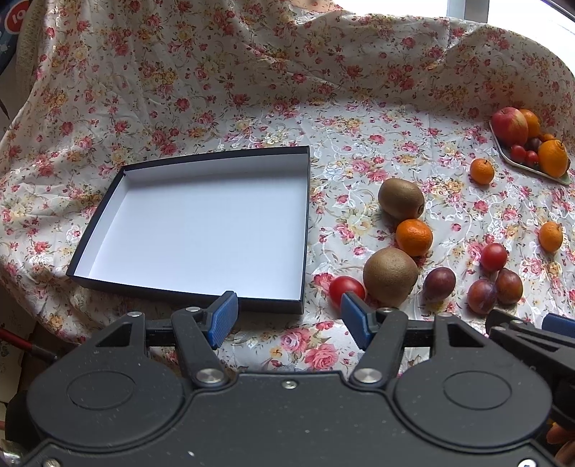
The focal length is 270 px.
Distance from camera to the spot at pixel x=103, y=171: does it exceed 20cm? Yep
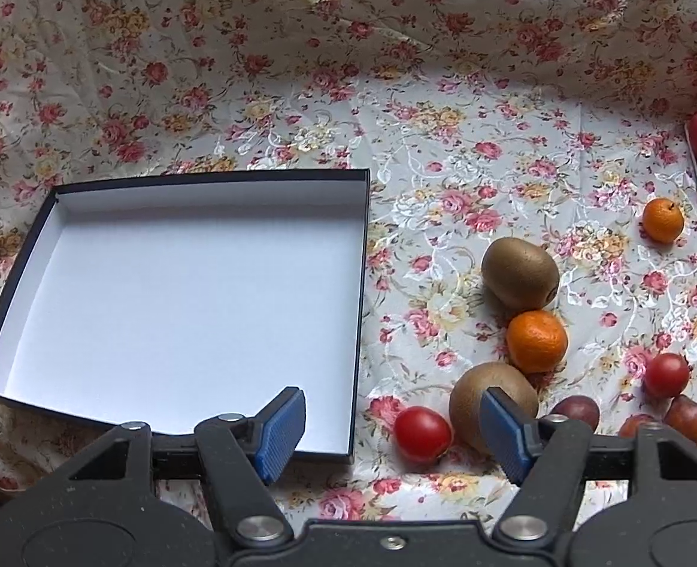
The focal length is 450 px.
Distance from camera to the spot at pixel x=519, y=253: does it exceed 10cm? Yep
